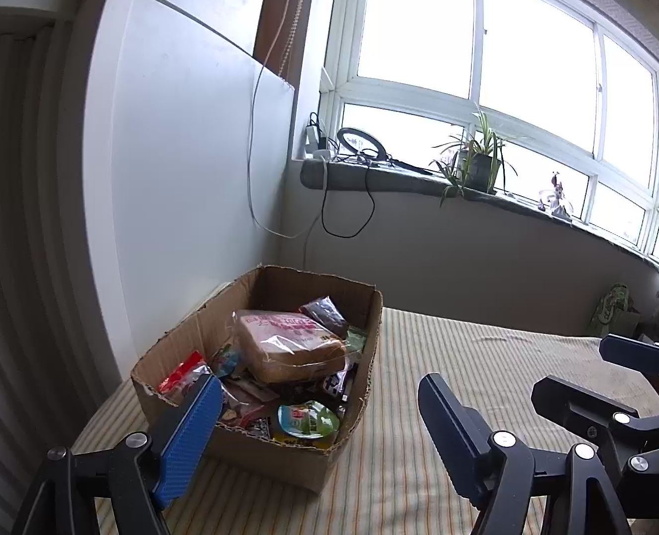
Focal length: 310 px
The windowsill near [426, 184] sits 76.3 cm from the camera.
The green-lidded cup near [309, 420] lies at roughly 21.7 cm from the camera.
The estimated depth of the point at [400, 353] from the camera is 36.4 cm.
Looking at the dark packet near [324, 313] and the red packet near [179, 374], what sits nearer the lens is the red packet.
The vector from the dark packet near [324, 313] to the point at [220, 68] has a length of 36.7 cm.
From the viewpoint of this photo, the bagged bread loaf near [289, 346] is 25.3 cm away.
